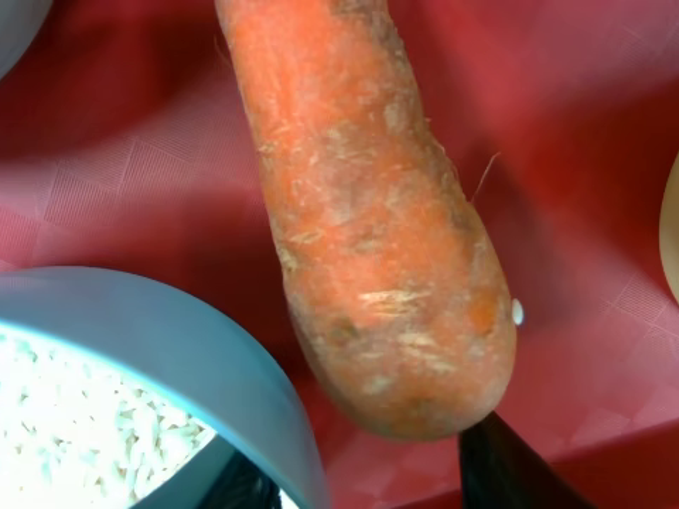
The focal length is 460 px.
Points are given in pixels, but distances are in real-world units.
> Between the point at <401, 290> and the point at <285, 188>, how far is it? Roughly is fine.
Roughly 1 inch in a straight line.
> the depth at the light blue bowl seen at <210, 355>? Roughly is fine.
Approximately 3 inches.
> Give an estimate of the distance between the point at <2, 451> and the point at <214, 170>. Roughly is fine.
Roughly 3 inches.
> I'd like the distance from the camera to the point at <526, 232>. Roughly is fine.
The point at <526, 232> sits about 4 inches away.
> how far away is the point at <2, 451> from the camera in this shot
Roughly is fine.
About 4 inches.
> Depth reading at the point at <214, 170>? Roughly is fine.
It's 4 inches away.
